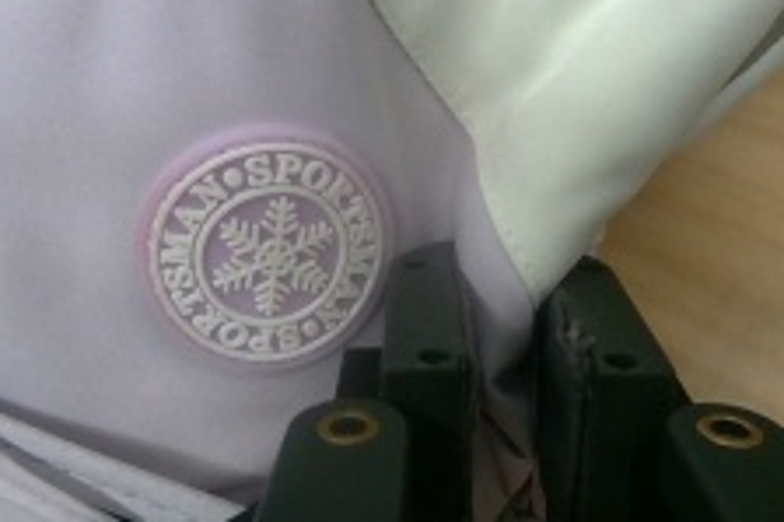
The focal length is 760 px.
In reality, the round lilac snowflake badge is 2.9 cm wide.
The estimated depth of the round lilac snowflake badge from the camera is 9.4 cm.
